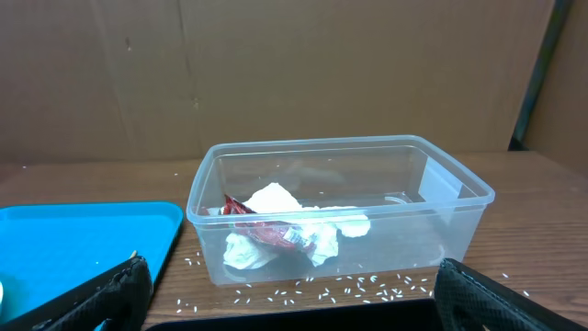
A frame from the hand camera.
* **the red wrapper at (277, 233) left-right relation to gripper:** left
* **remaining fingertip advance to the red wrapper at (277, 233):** 167 mm
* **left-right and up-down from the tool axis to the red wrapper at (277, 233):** left: 15 mm and down: 113 mm
